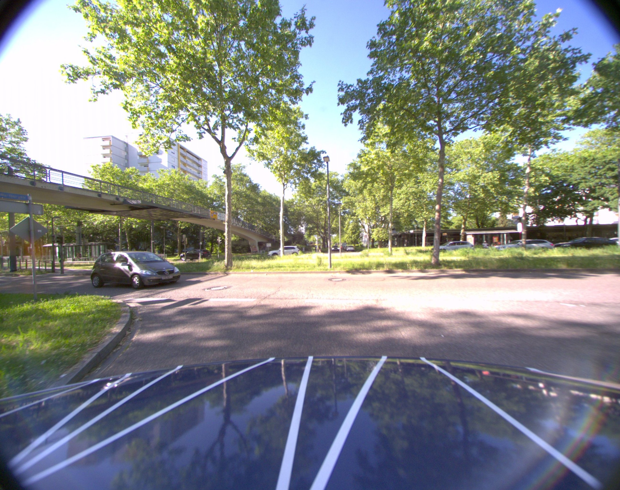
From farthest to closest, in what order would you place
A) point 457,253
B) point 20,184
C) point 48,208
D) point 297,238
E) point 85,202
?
point 297,238 → point 48,208 → point 457,253 → point 85,202 → point 20,184

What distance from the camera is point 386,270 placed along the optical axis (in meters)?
11.4

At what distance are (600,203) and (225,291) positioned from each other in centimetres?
4853

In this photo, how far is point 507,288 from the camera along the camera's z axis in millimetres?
7322

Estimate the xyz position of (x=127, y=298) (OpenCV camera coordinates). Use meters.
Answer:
(-6.74, 1.86, 8.00)

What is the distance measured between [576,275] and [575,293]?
15.2ft

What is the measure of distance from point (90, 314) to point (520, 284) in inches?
529

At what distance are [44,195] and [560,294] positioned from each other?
82.2 ft

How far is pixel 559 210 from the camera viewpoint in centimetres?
3349

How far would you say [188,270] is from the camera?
14709mm

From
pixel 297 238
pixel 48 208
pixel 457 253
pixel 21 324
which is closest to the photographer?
pixel 21 324

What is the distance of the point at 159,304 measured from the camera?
690 centimetres

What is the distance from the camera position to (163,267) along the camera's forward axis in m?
9.82

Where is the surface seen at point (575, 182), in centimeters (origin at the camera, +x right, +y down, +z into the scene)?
(3863, -939, 3178)

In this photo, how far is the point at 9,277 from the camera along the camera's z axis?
1585 centimetres

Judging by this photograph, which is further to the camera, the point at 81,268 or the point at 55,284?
the point at 81,268

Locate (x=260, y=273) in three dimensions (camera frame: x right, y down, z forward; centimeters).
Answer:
(-289, 150, 1232)

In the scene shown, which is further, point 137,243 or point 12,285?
point 137,243

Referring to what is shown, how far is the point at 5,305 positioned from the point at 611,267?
22.6 metres

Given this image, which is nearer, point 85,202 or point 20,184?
point 20,184

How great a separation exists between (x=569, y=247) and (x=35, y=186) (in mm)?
39625

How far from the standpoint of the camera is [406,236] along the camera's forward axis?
5644 cm

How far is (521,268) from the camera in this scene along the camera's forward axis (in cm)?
1024
